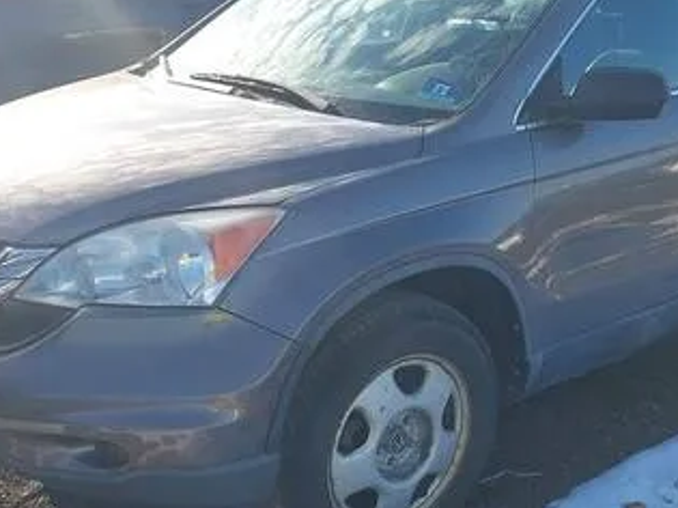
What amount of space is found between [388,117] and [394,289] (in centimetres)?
53

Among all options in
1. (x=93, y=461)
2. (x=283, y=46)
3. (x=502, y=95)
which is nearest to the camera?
(x=93, y=461)

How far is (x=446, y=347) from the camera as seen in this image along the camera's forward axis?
127 inches

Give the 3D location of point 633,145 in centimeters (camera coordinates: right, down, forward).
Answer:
(96, -36, 369)

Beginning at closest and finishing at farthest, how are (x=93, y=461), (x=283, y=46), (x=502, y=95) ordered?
(x=93, y=461) < (x=502, y=95) < (x=283, y=46)

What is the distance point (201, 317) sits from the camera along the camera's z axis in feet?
9.20

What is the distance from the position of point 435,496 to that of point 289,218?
101cm

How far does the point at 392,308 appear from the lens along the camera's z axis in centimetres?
311

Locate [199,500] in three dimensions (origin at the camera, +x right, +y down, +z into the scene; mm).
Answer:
(-340, 604, 2871)

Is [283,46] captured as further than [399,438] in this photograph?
Yes

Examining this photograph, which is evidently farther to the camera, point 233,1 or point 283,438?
point 233,1

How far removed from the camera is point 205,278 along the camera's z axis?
284cm

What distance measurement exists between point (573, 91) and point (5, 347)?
1.77m

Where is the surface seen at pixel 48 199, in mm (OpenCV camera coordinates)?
(-736, -140, 3004)

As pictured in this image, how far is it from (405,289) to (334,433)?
465 mm

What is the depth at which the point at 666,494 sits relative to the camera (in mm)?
3718

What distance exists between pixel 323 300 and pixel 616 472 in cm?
151

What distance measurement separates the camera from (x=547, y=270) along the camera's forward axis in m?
3.49

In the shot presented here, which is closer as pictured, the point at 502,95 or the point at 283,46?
the point at 502,95

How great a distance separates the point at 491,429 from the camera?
345 centimetres

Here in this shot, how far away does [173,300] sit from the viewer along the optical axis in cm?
282

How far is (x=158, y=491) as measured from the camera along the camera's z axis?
2.86 m

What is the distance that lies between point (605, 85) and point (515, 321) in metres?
0.76
